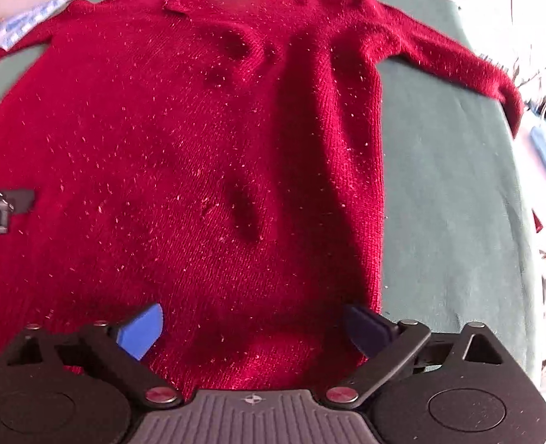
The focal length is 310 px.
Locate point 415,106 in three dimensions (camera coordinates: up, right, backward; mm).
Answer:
(97, 120, -227)

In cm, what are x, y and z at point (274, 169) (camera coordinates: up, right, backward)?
(3.1, 0.1, -18.5)

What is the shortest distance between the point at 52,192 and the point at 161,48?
17.4 centimetres

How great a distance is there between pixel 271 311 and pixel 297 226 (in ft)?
0.159

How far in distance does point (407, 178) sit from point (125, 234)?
0.587ft

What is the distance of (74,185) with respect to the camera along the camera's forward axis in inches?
6.97

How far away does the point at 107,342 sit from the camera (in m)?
0.075

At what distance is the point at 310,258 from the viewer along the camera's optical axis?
0.528ft

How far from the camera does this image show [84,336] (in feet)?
0.249

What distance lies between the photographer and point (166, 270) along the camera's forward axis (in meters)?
0.154

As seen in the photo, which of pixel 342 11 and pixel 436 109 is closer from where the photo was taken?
pixel 436 109

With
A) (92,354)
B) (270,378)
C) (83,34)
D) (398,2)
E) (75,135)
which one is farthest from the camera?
(398,2)

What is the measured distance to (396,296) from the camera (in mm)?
155

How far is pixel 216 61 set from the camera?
9.40 inches

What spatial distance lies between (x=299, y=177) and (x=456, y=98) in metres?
0.193

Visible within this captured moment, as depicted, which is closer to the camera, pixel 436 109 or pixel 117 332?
pixel 117 332

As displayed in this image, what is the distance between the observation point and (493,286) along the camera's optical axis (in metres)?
0.158

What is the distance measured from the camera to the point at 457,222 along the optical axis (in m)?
0.178

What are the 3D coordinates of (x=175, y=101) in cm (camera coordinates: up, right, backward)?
(9.2, -7.2, -21.4)

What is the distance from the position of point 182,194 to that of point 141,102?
10.1 cm

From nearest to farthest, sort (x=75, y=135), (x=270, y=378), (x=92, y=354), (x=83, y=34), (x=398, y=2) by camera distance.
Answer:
(x=92, y=354) < (x=270, y=378) < (x=75, y=135) < (x=83, y=34) < (x=398, y=2)

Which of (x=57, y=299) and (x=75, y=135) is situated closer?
(x=57, y=299)

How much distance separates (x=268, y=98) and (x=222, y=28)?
0.411ft
